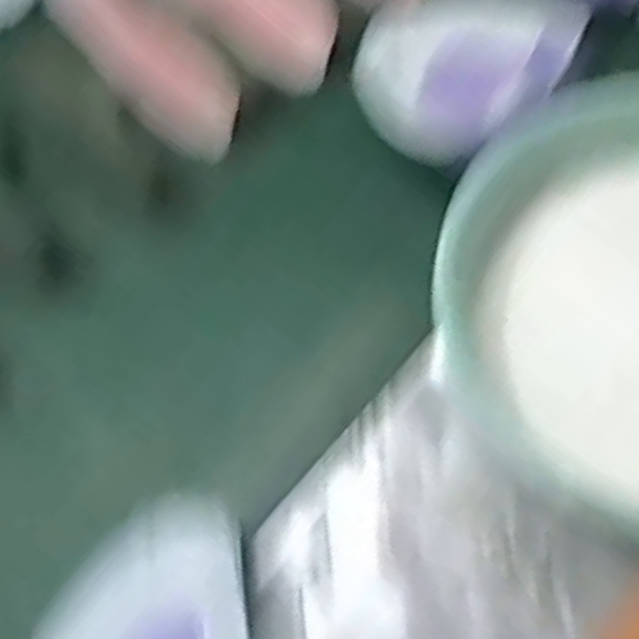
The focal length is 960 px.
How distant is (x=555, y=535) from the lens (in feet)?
2.178

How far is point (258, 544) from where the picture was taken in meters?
0.673

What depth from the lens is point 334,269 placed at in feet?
2.485

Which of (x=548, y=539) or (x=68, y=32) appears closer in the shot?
(x=548, y=539)

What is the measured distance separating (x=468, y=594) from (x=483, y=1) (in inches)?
19.47

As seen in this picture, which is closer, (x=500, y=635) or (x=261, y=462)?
(x=500, y=635)

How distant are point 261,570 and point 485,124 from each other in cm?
38.9

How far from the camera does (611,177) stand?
0.689 metres

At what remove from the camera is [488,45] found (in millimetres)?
806

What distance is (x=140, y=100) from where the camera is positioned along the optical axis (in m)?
0.834

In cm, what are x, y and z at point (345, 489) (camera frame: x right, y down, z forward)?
(1.8, 12.1, 68.8)

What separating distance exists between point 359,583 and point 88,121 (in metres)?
0.423

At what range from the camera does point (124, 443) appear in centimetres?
71.8

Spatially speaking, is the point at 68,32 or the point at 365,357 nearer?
the point at 365,357

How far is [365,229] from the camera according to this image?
2.483ft

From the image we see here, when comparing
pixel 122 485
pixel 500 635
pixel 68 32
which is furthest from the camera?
pixel 68 32

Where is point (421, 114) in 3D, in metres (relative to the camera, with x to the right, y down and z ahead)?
(0.086, -0.171, 0.800)

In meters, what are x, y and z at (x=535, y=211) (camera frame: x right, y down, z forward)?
(0.160, -0.079, 0.706)

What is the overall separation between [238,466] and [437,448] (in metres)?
0.147

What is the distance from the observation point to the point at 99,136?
0.784m

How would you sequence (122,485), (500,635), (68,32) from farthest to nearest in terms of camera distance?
1. (68,32)
2. (122,485)
3. (500,635)

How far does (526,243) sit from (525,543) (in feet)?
0.708

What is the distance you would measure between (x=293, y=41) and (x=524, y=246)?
0.303 meters
